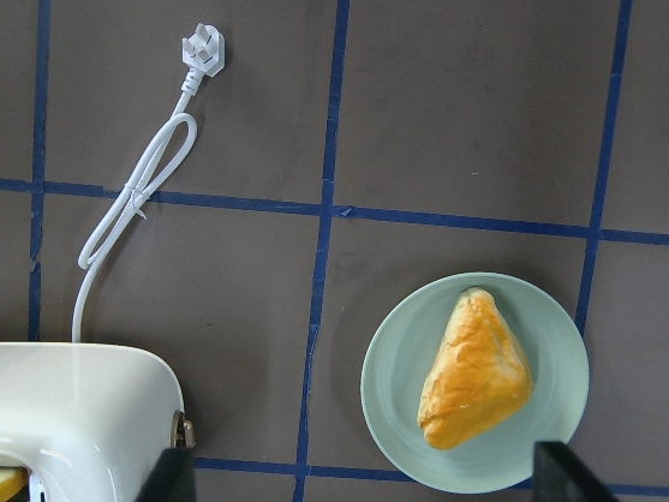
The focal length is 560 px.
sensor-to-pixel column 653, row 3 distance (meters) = 0.476
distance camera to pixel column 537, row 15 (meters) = 0.472
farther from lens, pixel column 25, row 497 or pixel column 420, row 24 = pixel column 420, row 24
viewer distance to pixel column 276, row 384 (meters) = 0.501
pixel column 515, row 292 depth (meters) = 0.483
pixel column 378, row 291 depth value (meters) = 0.495
